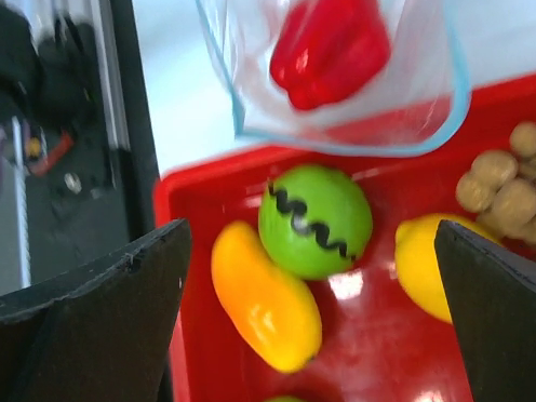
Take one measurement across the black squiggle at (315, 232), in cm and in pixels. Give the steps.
True span ≈ 7.1 cm
Endpoints: (268, 187), (342, 257)
Span in pixels = √((342 - 268)² + (257 - 187)²) = 102 px
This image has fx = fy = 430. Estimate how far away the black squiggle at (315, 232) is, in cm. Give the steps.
Distance from the camera = focal length × true span / span in pixels = 430 × 7.1 / 102 = 29.9 cm
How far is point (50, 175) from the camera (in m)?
0.431
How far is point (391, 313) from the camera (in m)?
0.328
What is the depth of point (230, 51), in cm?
41.5
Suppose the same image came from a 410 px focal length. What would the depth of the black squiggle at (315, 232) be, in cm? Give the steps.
Distance from the camera = focal length × true span / span in pixels = 410 × 7.1 / 102 = 28.5 cm
